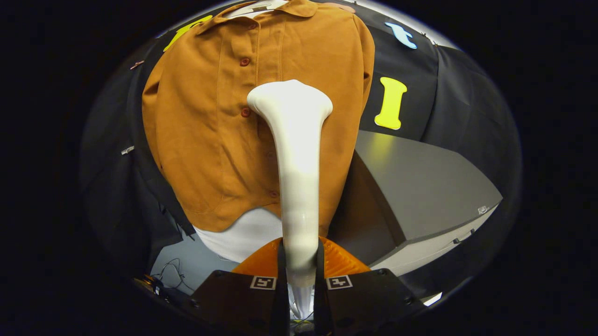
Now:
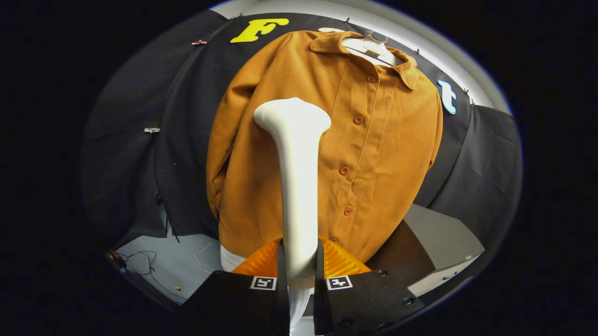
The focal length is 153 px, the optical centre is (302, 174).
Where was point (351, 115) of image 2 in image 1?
[236, 61]
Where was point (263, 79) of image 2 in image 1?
[162, 74]
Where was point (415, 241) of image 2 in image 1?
[373, 179]
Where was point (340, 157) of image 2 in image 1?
[237, 101]
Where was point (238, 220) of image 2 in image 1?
[187, 195]
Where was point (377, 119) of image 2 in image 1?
[266, 53]
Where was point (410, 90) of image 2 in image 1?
[305, 18]
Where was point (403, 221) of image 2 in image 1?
[358, 155]
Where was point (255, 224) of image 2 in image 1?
[200, 195]
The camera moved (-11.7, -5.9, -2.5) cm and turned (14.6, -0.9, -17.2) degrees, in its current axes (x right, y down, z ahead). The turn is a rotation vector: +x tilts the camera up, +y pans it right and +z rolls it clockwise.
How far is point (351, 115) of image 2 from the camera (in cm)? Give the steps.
Same point in image 1: (236, 61)
Lens distortion: too large to triangulate
Depth ≈ 21.7 cm
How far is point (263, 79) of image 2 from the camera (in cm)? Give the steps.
Same point in image 1: (162, 74)
Lens distortion: too large to triangulate
Depth ≈ 19.8 cm
